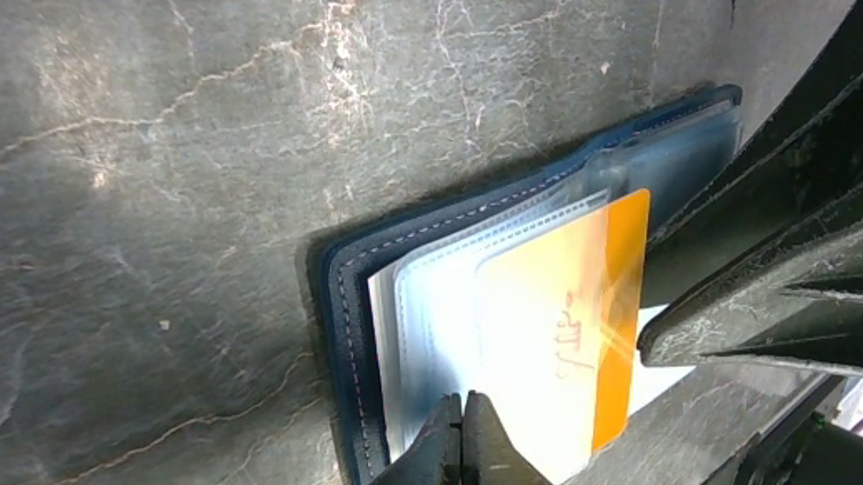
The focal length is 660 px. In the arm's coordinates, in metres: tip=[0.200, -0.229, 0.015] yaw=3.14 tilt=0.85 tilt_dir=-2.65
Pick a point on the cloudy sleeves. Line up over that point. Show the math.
Cloudy sleeves: pixel (425, 299)
Spot straight below the gripper: (428, 392)
Error right in the image ≈ -0.006 m
Error up in the image ≈ 0.029 m
Image right, in the arm's axes = (cos(yaw), sin(yaw)) = (cos(3.14), sin(3.14)) = (-1.000, 0.002)
Image up, in the arm's axes = (-sin(yaw), cos(yaw)) = (-0.002, -1.000)
Move = error right · image right + error up · image up = -0.006 · (-1.000, 0.002) + 0.029 · (-0.002, -1.000) = (0.006, -0.029) m
Goal = tip + move = (0.200, -0.229) + (0.006, -0.029) = (0.206, -0.258) m
Length of the move = √(0.006² + (-0.029)²) = 0.030 m
Lined up to begin with (within 0.02 m)? 0.030 ≥ 0.02, so no
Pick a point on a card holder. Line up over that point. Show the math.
Card holder: pixel (344, 317)
Spot straight below the gripper: (428, 392)
Error right in the image ≈ -0.024 m
Error up in the image ≈ 0.031 m
Image right, in the arm's axes = (cos(yaw), sin(yaw)) = (cos(3.14), sin(3.14)) = (-1.000, 0.002)
Image up, in the arm's axes = (-sin(yaw), cos(yaw)) = (-0.002, -1.000)
Move = error right · image right + error up · image up = -0.024 · (-1.000, 0.002) + 0.031 · (-0.002, -1.000) = (0.024, -0.031) m
Goal = tip + move = (0.200, -0.229) + (0.024, -0.031) = (0.224, -0.260) m
Length of the move = √(0.024² + (-0.031)²) = 0.039 m
Lined up to begin with (within 0.02 m)? 0.039 ≥ 0.02, so no
